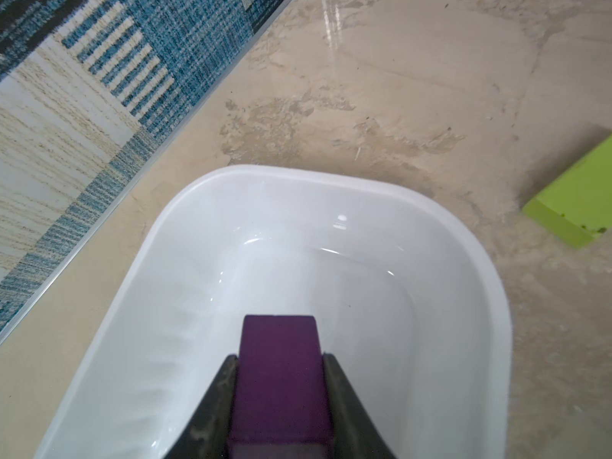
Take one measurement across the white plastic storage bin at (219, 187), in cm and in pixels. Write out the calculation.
Real span ≈ 17.8 cm
Edge pixels: (107, 311), (509, 311)
Span in pixels = 509 - 107 = 402 px
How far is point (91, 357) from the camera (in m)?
0.133
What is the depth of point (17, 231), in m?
0.286
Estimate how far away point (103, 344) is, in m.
0.136
